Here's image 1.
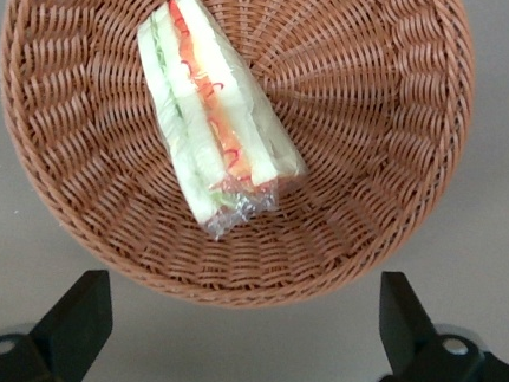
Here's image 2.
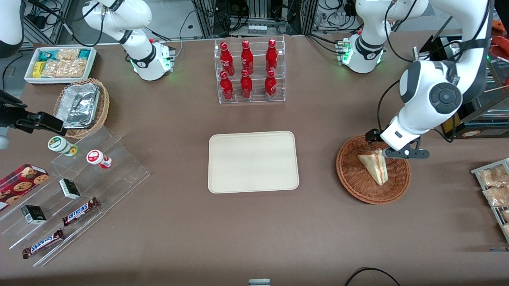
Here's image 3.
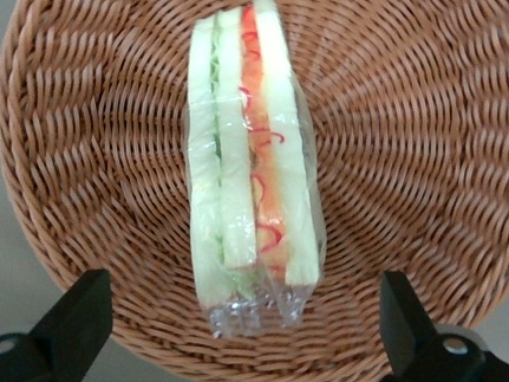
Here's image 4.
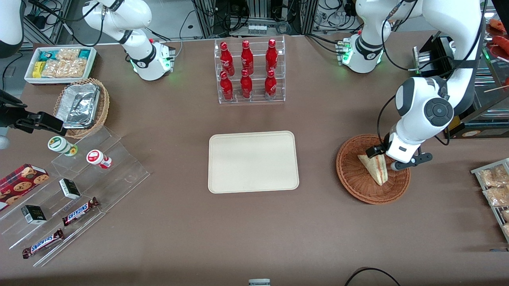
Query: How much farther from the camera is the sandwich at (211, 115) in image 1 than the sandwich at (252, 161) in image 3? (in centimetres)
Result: 4.7 centimetres
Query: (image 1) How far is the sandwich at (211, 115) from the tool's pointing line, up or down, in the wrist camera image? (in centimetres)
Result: up: 4.8 centimetres
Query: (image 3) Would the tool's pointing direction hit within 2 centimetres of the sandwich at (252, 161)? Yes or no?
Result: no
